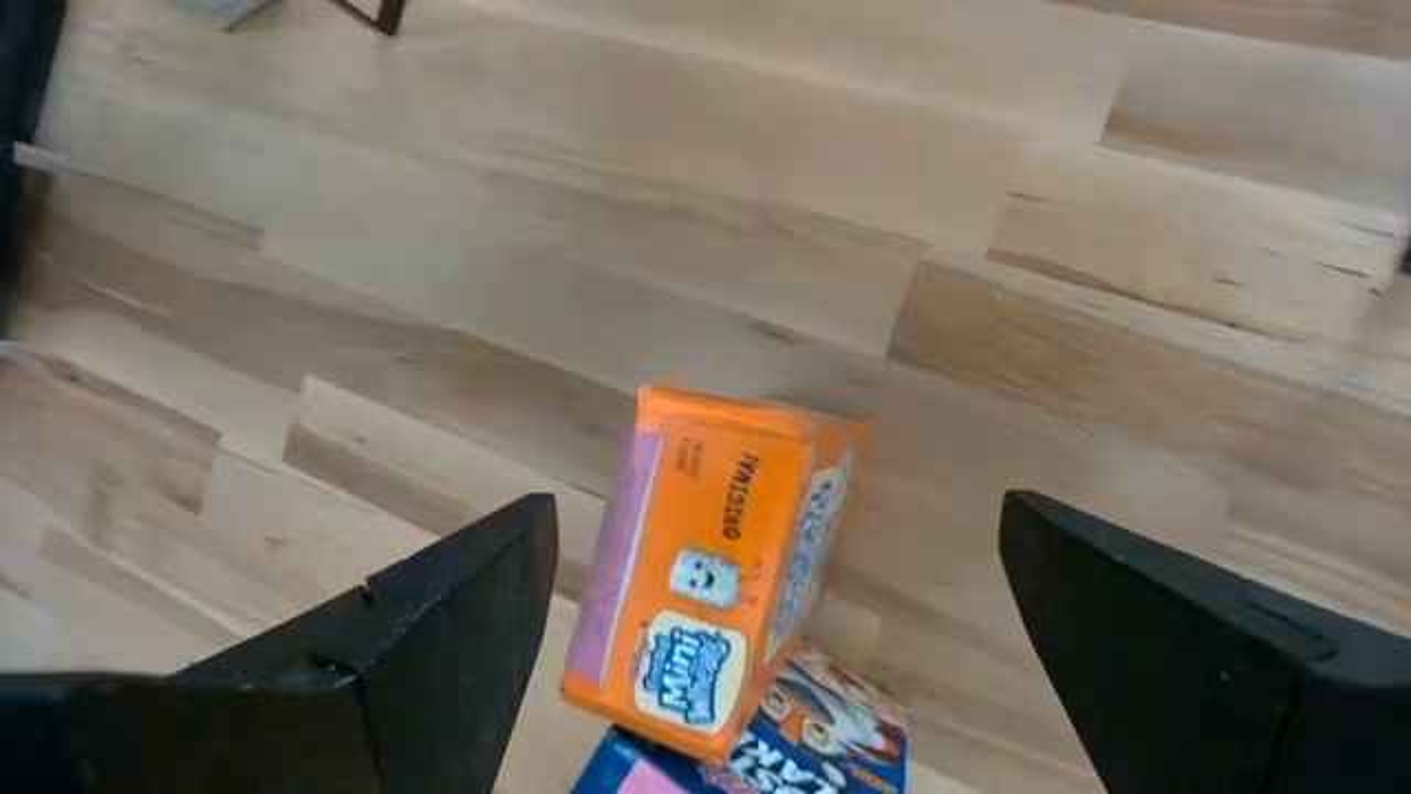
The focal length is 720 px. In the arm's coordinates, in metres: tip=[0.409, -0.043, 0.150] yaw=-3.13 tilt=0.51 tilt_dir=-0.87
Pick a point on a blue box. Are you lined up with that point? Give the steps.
Blue box: pixel (759, 759)
Spot straight below the gripper: (896, 463)
Offset right in the image ~ -0.023 m
Offset up in the image ~ -0.068 m
Image right, in the arm's axes = (cos(yaw), sin(yaw)) = (cos(-3.13), sin(-3.13)) = (-1.000, -0.012)
Image up, in the arm's axes = (-sin(yaw), cos(yaw)) = (0.012, -1.000)
Move = offset right * image right + offset up * image up = -0.023 * (-1.000, -0.012) + (-0.068) * (0.012, -1.000) = (0.022, 0.068) m
Goal = tip + move = (0.409, -0.043) + (0.022, 0.068) = (0.431, 0.025) m
Distance to move = sqrt(0.022**2 + 0.068**2) = 0.071 m
Lined up (within 0.02 m)? 0.071 >= 0.02, so no
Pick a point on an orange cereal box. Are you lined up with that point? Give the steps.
Orange cereal box: pixel (711, 567)
Spot straight below the gripper: (896, 463)
Offset right in the image ~ -0.024 m
Offset up in the image ~ -0.015 m
Image right, in the arm's axes = (cos(yaw), sin(yaw)) = (cos(-3.13), sin(-3.13)) = (-1.000, -0.012)
Image up, in the arm's axes = (-sin(yaw), cos(yaw)) = (0.012, -1.000)
Move = offset right * image right + offset up * image up = -0.024 * (-1.000, -0.012) + (-0.015) * (0.012, -1.000) = (0.024, 0.015) m
Goal = tip + move = (0.409, -0.043) + (0.024, 0.015) = (0.433, -0.028) m
Distance to move = sqrt(0.024**2 + 0.015**2) = 0.028 m
Lined up (within 0.02 m)? 0.028 >= 0.02, so no
